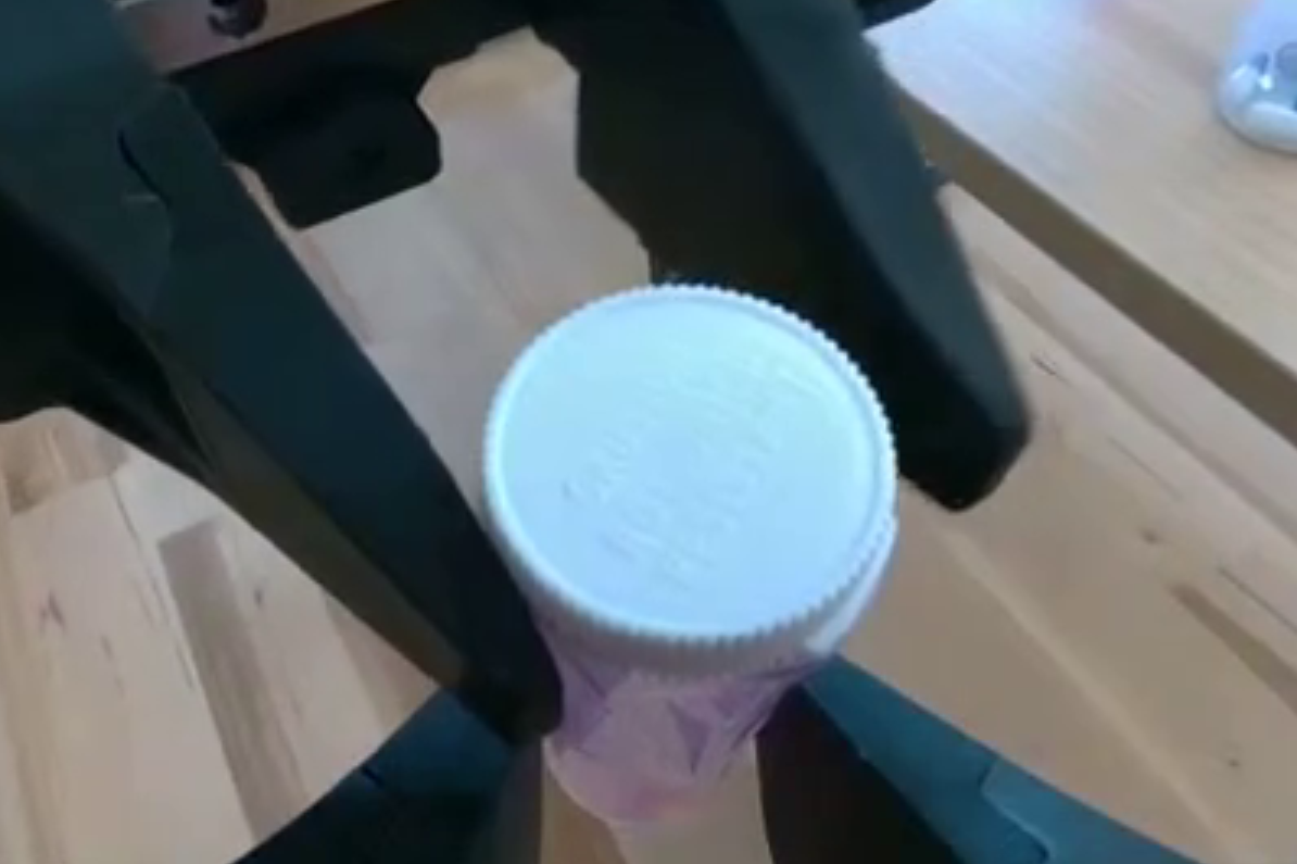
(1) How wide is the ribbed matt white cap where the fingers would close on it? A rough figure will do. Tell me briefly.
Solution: The real-world width of the ribbed matt white cap is close to 3 cm.
